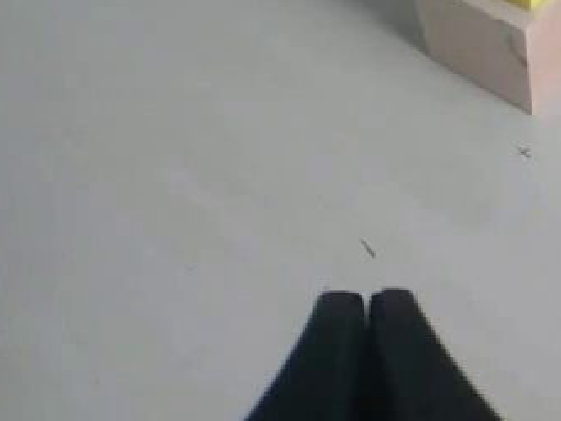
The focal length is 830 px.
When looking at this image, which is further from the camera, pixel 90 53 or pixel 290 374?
pixel 90 53

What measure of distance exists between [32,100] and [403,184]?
0.287 meters

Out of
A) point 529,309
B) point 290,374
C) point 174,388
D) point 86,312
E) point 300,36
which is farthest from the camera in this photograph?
point 300,36

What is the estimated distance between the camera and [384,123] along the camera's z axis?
0.515 m

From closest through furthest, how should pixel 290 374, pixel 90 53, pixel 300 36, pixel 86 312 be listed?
pixel 290 374 → pixel 86 312 → pixel 300 36 → pixel 90 53

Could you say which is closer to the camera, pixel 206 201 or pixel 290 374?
pixel 290 374

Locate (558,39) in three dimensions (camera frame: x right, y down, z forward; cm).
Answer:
(15.5, -9.5, 44.6)

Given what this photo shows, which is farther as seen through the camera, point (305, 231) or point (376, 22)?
point (376, 22)

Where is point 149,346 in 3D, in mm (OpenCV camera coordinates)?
(-74, 76, 494)

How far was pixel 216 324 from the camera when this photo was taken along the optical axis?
1.596 ft

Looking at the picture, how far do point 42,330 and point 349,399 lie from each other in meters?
0.458

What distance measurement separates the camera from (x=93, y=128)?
0.585 meters

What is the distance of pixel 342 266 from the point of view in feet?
1.570

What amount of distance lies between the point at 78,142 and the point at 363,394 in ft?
1.675

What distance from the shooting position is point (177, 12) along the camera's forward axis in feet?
2.022

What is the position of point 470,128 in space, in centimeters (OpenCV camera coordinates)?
(11.5, -4.9, 49.4)

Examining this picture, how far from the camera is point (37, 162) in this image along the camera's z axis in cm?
58.5

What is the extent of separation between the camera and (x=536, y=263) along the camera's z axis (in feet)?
1.455

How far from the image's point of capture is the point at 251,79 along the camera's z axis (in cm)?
56.5

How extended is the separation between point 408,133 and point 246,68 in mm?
132

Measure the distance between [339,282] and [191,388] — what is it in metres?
0.098

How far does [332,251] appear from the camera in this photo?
485 millimetres

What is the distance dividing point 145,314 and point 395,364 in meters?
0.420
